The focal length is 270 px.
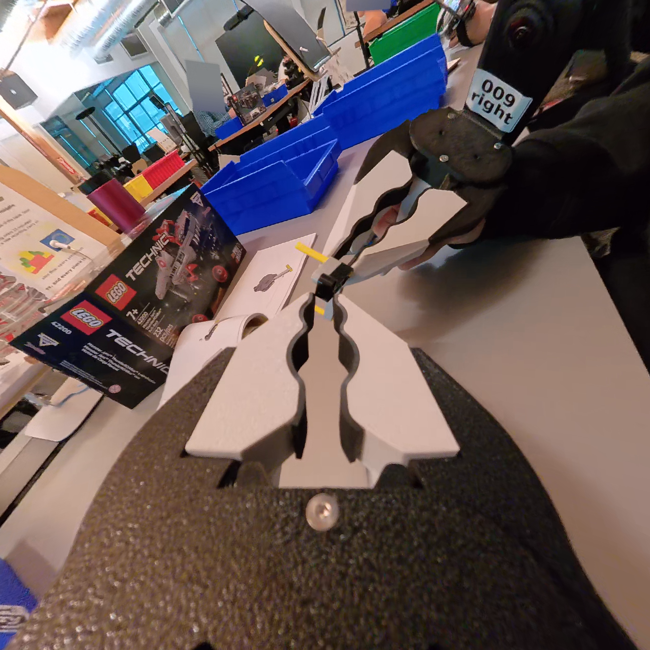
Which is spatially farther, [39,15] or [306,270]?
[39,15]

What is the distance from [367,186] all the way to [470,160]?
7.3 centimetres

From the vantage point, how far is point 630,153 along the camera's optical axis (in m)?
0.20

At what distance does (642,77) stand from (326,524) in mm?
398

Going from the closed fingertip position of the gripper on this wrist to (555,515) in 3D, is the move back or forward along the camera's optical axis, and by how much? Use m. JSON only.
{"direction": "back", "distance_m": 0.099}

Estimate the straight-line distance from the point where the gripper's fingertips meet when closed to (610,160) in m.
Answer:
0.25

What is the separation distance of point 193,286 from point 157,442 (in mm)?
371

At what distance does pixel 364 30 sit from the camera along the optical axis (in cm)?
213.1

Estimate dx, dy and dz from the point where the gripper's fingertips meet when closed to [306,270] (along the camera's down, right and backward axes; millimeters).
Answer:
(-63, -26, -234)

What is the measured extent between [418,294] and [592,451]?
164 millimetres

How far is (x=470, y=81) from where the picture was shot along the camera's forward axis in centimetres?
62.7

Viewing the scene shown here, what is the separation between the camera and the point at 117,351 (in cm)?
31.3

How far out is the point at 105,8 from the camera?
15.025 ft

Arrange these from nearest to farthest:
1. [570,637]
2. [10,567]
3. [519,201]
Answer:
[570,637] < [519,201] < [10,567]

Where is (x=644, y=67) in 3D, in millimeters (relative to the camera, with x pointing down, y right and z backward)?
(-216, 269, -229)

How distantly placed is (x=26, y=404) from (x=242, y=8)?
7.11 metres

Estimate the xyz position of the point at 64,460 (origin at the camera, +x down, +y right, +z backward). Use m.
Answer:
(0.172, -0.330, -0.346)

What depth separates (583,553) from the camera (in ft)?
0.40

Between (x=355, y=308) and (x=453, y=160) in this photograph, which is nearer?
(x=355, y=308)

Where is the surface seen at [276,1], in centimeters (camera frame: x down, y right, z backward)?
(-116.7, -17.7, -98.5)

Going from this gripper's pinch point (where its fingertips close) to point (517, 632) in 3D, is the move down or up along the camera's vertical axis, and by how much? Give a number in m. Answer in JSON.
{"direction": "down", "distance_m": 0.057}

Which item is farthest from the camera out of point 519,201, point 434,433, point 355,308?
point 519,201

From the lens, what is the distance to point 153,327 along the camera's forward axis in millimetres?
329

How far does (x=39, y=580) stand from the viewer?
0.799 ft

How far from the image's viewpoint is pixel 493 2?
74.9 centimetres

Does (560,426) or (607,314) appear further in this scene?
(607,314)

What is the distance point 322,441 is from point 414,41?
1.65 meters
